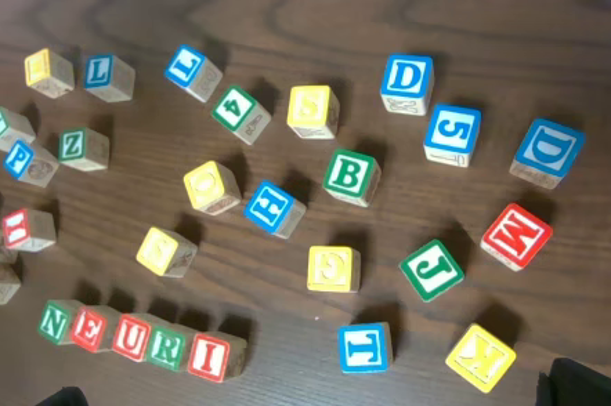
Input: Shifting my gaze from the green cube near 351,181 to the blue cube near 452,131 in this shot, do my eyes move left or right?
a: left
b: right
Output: b
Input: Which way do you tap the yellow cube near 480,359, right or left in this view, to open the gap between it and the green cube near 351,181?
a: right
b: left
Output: a
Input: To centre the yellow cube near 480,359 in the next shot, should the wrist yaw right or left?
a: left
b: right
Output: b
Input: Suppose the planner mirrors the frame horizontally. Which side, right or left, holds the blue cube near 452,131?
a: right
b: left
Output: b
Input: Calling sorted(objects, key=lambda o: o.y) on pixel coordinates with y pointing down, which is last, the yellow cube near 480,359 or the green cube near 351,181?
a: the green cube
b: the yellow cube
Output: b
